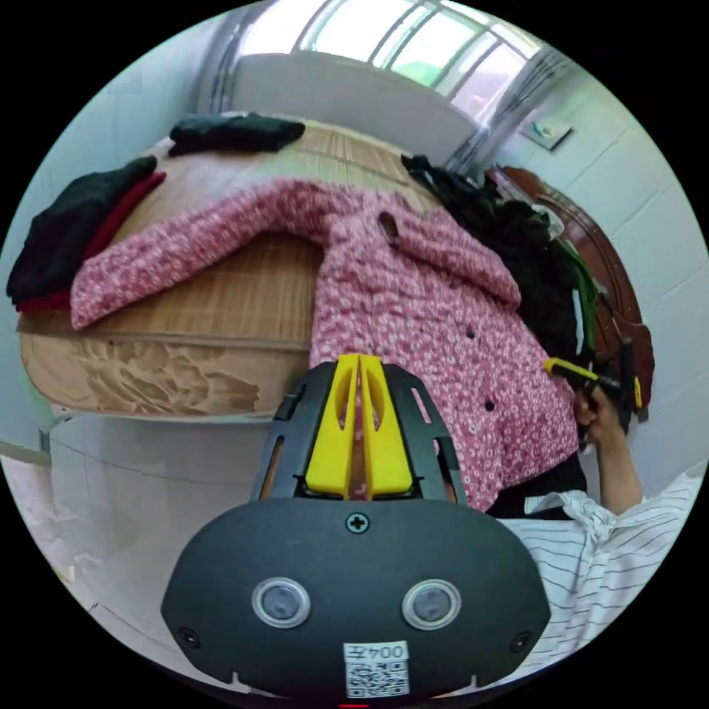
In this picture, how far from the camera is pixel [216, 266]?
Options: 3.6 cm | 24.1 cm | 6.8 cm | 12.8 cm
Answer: 24.1 cm
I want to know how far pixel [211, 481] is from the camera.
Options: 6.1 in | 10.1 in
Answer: 6.1 in
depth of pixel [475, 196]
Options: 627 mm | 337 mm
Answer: 627 mm
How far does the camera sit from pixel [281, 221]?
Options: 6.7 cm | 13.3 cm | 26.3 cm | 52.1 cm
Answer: 26.3 cm
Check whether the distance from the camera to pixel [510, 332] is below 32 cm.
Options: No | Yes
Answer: No
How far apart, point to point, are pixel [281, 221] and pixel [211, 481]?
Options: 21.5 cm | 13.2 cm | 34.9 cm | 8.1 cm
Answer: 34.9 cm
